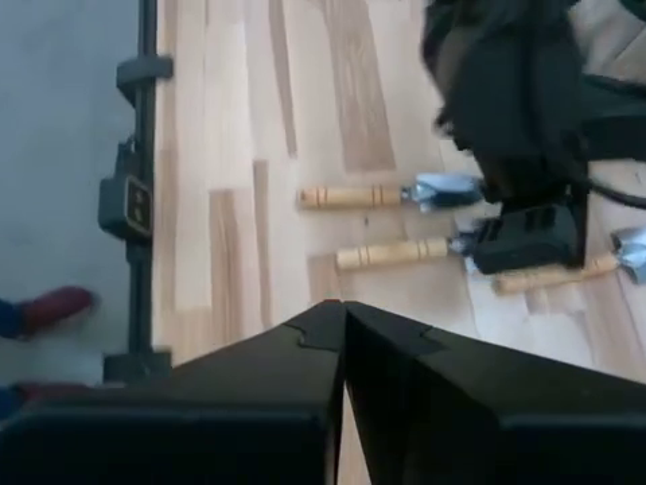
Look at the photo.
Checking: how far is the spot at pixel [613, 325] from my camera right now?
About 36.1 cm.
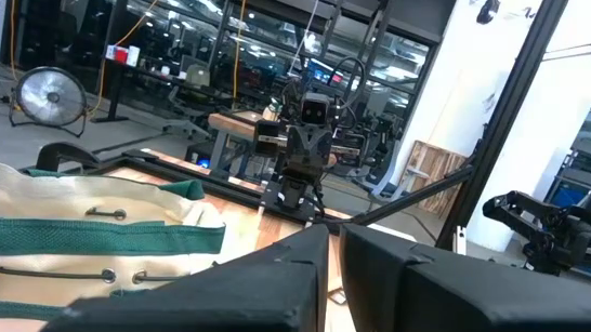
Checking: how far is the spot at pixel [515, 27] from my camera right now?
About 401.0 cm.
